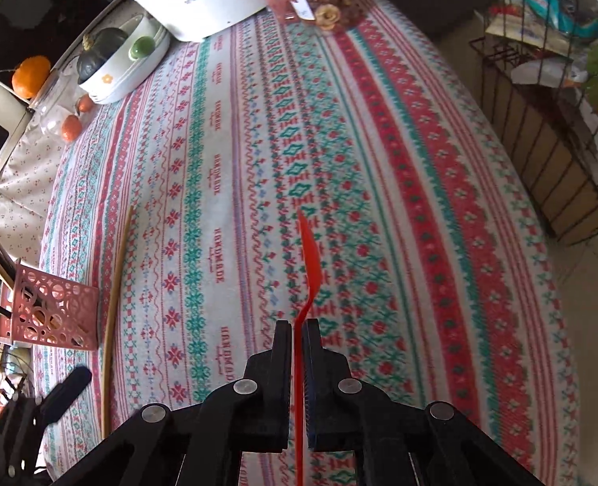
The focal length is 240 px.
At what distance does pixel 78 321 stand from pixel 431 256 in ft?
1.004

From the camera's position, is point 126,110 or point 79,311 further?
point 126,110

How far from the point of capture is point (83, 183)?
33.0 cm

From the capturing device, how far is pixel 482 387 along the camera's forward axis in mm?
114

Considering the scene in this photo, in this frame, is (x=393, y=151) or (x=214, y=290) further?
(x=214, y=290)

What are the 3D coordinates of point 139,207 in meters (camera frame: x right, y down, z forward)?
(-0.159, -0.036, 0.262)

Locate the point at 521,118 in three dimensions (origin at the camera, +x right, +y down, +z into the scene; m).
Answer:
(0.296, -0.167, 0.280)

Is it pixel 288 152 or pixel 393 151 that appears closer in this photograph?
pixel 393 151

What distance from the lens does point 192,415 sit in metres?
0.065

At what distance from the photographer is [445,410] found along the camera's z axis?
6.4 centimetres

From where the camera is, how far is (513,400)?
10.4cm

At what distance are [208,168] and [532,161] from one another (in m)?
0.418

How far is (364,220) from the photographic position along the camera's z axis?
0.171 meters

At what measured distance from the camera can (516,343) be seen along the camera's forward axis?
11.4 cm

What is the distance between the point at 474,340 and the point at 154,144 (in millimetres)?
338

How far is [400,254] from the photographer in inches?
6.12

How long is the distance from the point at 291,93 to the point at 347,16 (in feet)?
0.348
